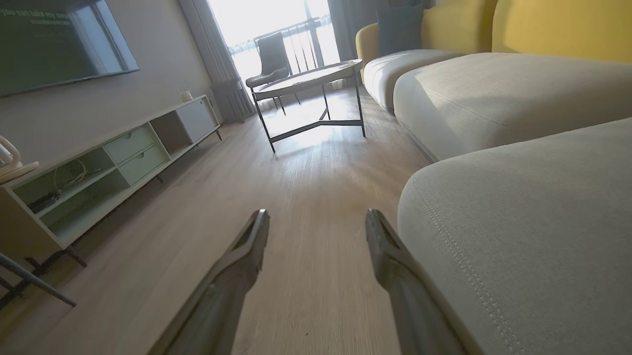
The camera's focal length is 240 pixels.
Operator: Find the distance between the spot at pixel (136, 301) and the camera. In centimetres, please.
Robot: approximately 89.7 cm
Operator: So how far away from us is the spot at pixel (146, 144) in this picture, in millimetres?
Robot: approximately 1756 mm
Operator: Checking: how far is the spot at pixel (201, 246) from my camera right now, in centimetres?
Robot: approximately 109.6 cm
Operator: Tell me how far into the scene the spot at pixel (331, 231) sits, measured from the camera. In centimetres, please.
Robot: approximately 93.8 cm
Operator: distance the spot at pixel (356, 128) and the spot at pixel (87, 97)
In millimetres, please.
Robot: approximately 2004 mm
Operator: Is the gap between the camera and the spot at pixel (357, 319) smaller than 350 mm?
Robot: no
